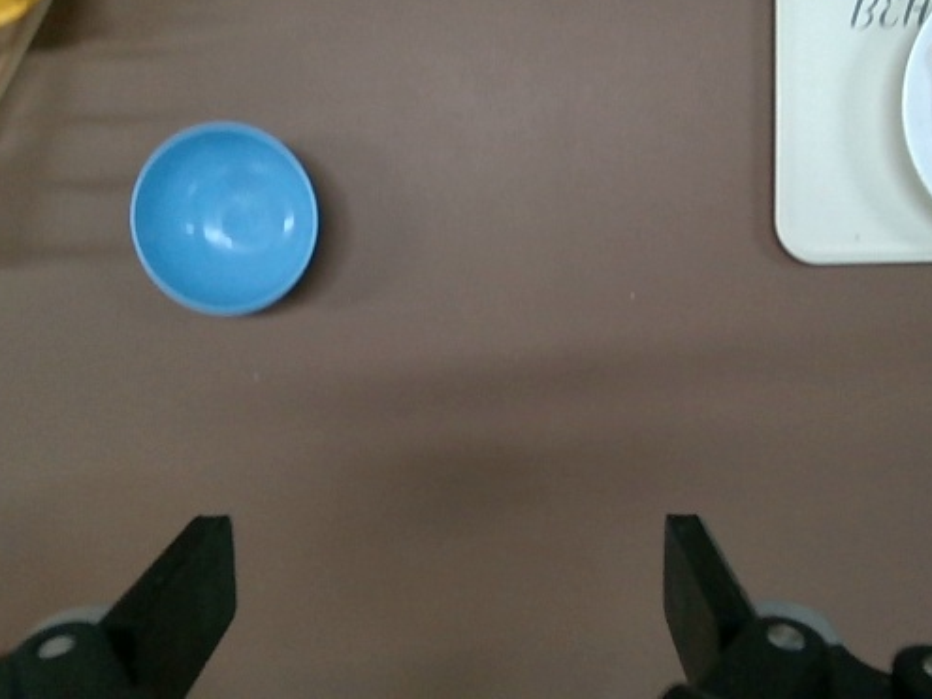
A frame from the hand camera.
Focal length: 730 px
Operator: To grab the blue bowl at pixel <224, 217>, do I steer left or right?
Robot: Hmm, left.
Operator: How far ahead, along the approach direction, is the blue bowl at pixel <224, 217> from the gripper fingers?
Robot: I'd say 39.7 cm.
